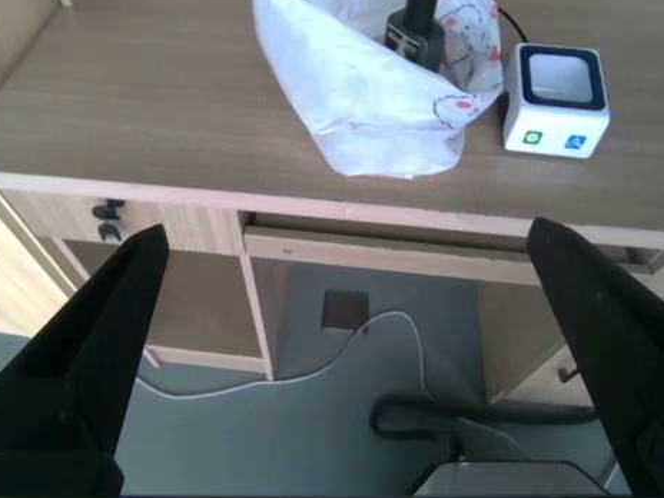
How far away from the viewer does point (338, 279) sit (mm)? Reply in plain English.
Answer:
Estimated at 1259 mm.
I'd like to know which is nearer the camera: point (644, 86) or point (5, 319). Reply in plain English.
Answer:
Closer: point (644, 86)
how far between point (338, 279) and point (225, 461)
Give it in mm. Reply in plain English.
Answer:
~519 mm
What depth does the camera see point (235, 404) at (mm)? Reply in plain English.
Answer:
Maybe 1058 mm.
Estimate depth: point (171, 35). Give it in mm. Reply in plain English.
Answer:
It's about 650 mm away.
